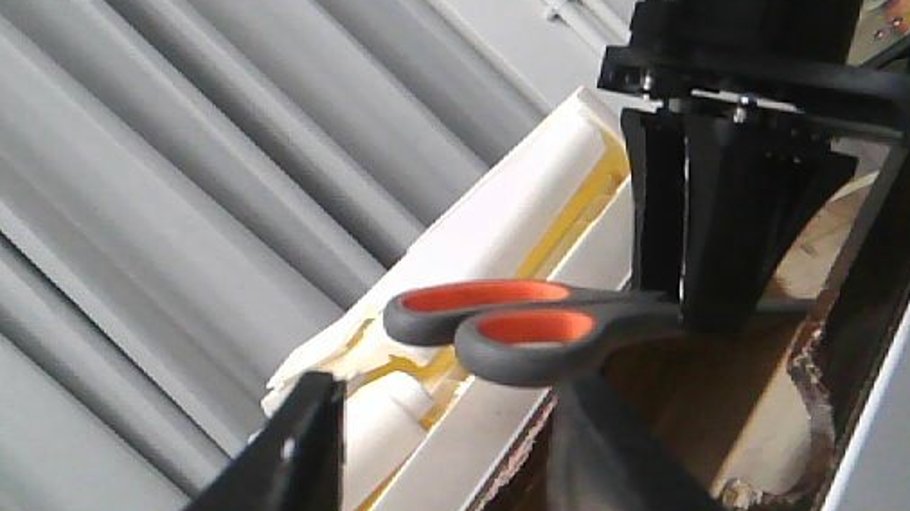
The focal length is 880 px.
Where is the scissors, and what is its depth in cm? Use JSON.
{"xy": [520, 333], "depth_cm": 26.3}
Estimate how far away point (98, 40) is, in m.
0.907
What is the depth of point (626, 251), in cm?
38.9
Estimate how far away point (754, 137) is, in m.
0.267
